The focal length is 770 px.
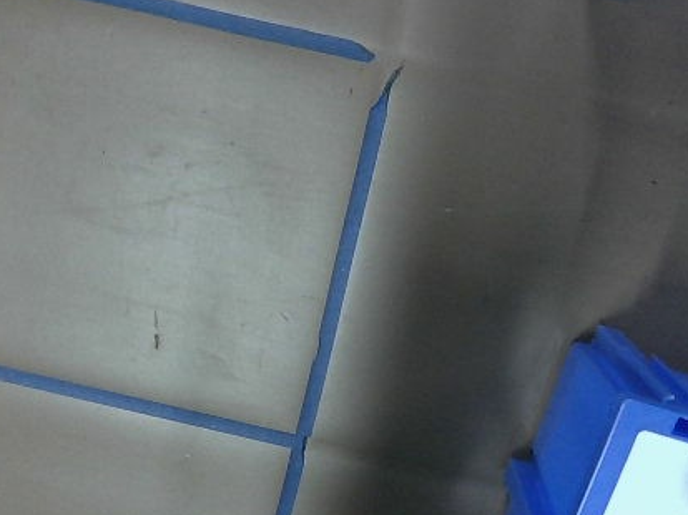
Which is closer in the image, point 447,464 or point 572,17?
point 572,17

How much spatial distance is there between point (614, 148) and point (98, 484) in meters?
0.378

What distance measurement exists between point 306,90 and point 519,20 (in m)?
0.121

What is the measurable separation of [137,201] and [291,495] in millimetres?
207

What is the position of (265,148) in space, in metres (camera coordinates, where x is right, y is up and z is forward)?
(-0.045, 0.062, 0.444)

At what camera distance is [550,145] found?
43.0 centimetres

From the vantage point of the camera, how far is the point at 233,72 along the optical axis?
437 mm

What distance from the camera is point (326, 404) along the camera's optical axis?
471 mm

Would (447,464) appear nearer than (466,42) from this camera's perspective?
No

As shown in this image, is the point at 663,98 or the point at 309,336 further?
the point at 309,336

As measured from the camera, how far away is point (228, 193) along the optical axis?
450 millimetres

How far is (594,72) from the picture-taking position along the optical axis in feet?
1.379

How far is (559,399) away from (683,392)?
0.108 metres

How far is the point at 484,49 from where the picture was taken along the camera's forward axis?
42.3 cm

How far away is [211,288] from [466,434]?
0.179 meters

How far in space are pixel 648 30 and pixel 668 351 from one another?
0.181m

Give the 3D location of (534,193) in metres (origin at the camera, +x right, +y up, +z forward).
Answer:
(0.108, 0.036, 0.435)

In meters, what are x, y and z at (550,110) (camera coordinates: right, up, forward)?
(0.114, 0.081, 0.426)

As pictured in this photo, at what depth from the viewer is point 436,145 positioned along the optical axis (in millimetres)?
435

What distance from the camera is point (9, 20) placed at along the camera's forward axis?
1.451 feet

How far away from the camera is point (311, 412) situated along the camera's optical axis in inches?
18.59
